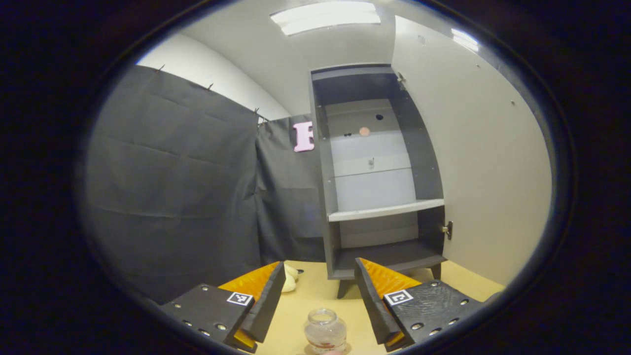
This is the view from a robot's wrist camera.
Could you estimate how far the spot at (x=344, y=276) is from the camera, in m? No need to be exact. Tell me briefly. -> The z-distance from the camera to the spot at (x=344, y=276) is 0.37 m.
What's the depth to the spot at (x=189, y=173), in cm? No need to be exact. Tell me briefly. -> The estimated depth of the spot at (x=189, y=173) from the camera is 74 cm.
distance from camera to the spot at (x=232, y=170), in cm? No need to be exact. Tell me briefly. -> In camera coordinates, the spot at (x=232, y=170) has a depth of 106 cm.
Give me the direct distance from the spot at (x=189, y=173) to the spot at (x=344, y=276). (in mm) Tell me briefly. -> The distance separating the spot at (x=189, y=173) and the spot at (x=344, y=276) is roughly 1002 mm.
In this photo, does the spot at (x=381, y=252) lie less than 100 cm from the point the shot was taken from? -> Yes
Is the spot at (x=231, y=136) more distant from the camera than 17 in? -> Yes
